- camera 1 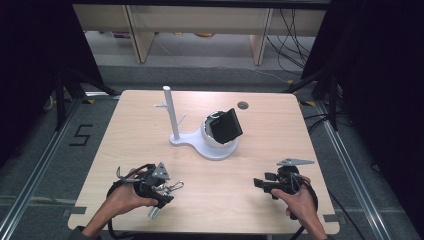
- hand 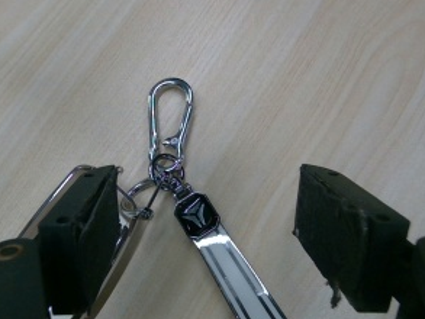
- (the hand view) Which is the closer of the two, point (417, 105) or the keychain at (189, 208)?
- the keychain at (189, 208)
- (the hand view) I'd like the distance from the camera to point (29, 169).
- 141 mm
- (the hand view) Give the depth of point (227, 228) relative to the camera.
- 141 mm
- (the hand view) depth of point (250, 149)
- 149 mm
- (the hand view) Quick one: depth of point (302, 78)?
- 157 mm
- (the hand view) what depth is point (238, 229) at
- 141 mm
